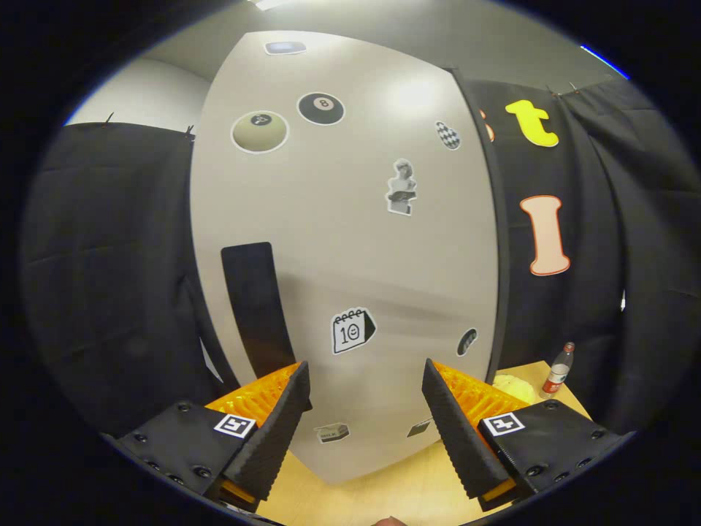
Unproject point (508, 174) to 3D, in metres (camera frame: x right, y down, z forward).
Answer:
(0.592, -0.398, 0.712)

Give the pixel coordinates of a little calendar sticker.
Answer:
[353,330]

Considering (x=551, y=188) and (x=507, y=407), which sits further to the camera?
(x=551, y=188)

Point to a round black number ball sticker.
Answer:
(320, 108)

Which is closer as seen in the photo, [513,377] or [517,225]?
[513,377]

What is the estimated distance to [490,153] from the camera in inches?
11.67

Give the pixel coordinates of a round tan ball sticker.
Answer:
(260, 131)

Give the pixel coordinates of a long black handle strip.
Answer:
(256,307)

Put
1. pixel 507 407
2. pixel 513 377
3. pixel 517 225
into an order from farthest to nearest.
pixel 517 225, pixel 513 377, pixel 507 407

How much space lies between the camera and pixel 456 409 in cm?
7.8

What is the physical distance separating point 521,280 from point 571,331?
371 mm

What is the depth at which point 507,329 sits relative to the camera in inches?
29.54

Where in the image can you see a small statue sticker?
(401, 187)

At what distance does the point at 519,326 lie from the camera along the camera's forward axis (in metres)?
0.733

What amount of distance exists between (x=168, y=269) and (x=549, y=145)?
5.597 feet

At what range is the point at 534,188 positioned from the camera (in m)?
0.678

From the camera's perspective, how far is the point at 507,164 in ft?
2.324

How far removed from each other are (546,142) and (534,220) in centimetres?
44.1

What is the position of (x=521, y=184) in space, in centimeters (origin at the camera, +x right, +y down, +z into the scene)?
(63.9, -35.7, 69.8)

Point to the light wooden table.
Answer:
(401, 489)

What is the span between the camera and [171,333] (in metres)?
0.701

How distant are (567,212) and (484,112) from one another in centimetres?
59.6

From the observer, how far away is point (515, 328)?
0.740m
